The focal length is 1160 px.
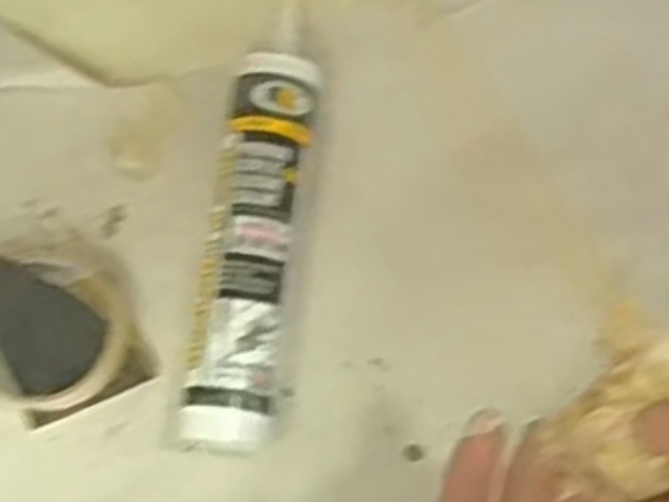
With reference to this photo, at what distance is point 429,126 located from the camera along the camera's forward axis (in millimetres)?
670

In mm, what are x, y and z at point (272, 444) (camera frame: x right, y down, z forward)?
(-33, 103, 624)

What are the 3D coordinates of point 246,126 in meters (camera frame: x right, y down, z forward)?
(-0.048, -0.068, 0.629)

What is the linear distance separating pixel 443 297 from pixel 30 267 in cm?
22.6

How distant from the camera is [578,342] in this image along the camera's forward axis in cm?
63.8

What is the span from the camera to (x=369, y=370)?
634 millimetres

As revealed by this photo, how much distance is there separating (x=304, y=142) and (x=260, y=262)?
74mm

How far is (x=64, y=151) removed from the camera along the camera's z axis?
2.206ft

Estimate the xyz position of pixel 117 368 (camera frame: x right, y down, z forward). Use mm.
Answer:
(-118, 64, 637)

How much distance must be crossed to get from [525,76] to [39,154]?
28.5cm

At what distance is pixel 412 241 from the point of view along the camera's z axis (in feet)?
2.155

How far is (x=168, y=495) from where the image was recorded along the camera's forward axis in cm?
62.5

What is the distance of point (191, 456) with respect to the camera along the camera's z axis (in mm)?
627

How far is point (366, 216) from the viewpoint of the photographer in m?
0.660

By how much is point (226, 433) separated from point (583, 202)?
0.781 ft

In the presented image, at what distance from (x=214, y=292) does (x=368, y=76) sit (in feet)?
0.536

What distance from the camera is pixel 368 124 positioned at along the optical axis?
26.43 inches

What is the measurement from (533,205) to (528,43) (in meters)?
0.098
